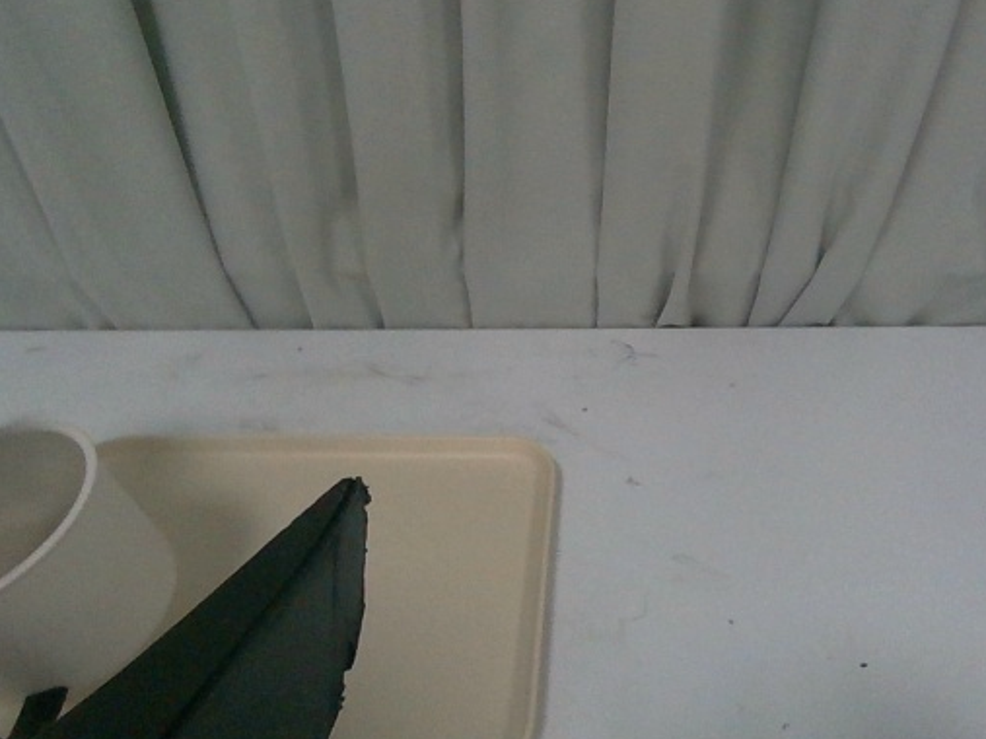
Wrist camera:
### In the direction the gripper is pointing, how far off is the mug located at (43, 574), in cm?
13.3 cm.

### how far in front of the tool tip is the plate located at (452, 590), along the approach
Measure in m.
0.194 m.

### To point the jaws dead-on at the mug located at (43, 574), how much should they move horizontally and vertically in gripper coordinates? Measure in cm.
22.4 cm left and 17.3 cm down.

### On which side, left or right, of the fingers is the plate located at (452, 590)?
Left.

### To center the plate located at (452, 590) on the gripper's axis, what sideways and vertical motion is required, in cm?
7.9 cm left and 25.3 cm down.

